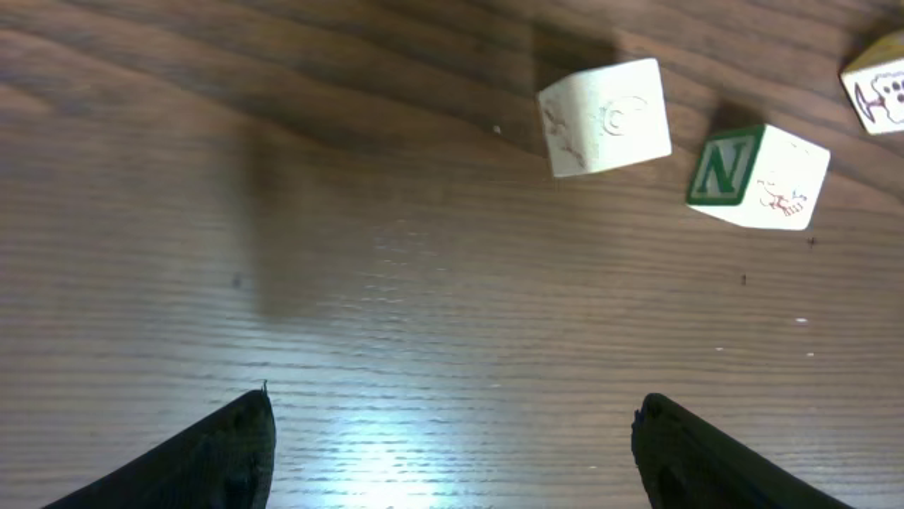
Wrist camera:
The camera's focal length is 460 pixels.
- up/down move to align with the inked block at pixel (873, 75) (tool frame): 5.7 centimeters up
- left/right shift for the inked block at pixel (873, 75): 16.8 centimeters right
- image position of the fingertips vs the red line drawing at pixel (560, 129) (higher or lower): lower
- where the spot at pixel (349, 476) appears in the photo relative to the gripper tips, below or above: below
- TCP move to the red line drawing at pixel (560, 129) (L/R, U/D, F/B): 3.6 centimeters right, 4.3 centimeters up, 8.6 centimeters forward
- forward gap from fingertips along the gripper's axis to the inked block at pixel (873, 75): 12.5 centimeters
